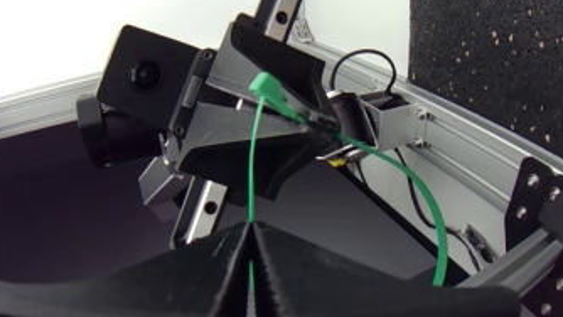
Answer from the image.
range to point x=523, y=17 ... 30.5 centimeters
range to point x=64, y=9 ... 61.4 centimeters
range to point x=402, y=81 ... 51.6 centimeters
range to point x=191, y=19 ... 72.8 centimeters
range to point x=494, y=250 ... 43.5 centimeters
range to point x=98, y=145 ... 23.5 centimeters
